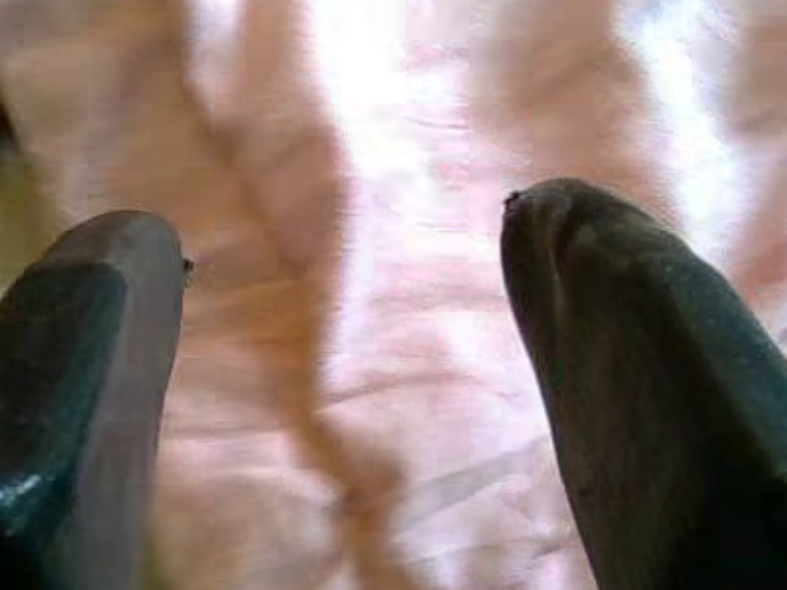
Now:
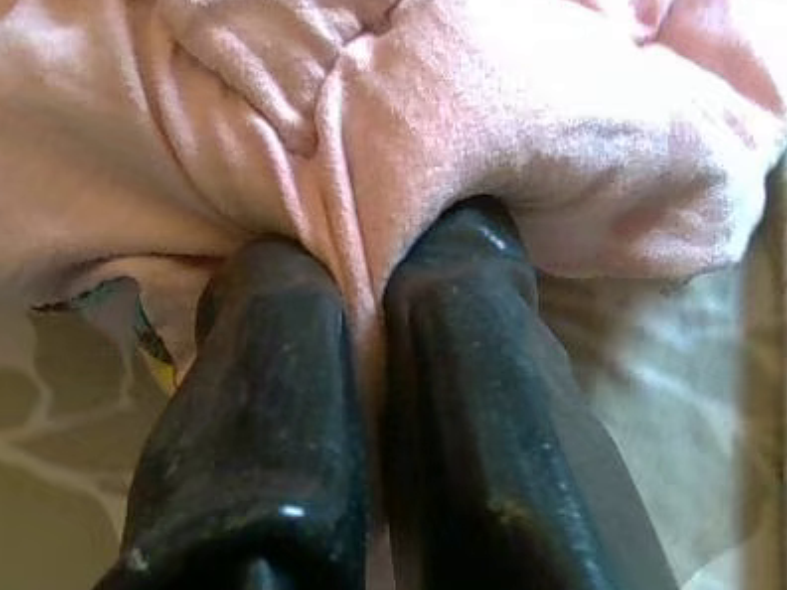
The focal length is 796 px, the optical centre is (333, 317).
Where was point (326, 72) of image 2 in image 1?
hidden
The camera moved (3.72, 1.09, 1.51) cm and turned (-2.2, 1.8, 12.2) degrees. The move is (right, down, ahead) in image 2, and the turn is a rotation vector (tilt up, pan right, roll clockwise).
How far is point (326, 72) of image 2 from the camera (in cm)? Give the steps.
Same point in image 1: hidden, so can't triangulate
Depth by eye ≈ 9.1 cm
